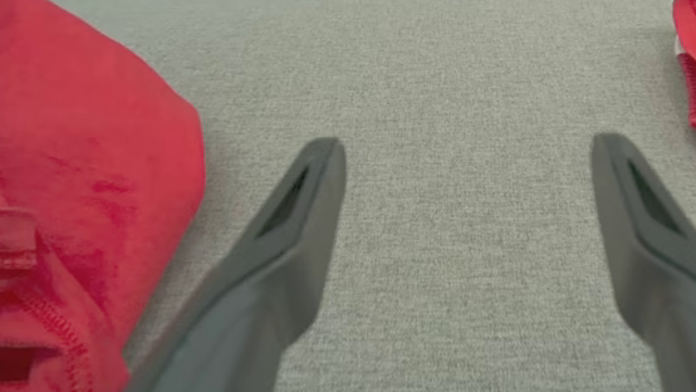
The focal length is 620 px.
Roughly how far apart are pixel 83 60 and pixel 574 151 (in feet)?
0.693

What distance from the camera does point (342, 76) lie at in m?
0.342

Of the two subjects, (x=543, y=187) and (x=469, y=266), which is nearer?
(x=469, y=266)

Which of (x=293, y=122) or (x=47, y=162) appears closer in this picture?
(x=47, y=162)

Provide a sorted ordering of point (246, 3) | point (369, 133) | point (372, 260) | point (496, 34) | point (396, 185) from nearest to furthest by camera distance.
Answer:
point (372, 260)
point (396, 185)
point (369, 133)
point (496, 34)
point (246, 3)

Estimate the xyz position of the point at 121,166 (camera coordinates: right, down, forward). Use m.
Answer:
(-0.081, -0.011, 0.237)

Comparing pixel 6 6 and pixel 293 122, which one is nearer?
pixel 6 6

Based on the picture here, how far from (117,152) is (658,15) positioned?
32.6 cm

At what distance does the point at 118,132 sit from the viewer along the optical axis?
246 millimetres

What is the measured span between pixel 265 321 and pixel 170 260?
182 mm

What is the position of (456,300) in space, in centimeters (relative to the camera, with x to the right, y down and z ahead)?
(3.8, 3.7, 22.5)

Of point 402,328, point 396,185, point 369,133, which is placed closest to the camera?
point 402,328

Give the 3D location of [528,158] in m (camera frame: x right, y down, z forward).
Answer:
(0.080, -0.016, 0.271)

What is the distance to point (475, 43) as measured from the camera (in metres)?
0.356

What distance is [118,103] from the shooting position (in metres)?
0.254

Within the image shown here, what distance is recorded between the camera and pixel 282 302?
88 mm

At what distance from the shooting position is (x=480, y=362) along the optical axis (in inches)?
8.18

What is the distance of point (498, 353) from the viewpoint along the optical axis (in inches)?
8.21

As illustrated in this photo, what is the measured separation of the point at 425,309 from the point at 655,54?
215mm

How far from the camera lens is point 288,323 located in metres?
0.090

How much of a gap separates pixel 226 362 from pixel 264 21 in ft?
1.199

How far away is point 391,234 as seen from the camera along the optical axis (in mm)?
250

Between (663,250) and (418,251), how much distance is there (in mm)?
165
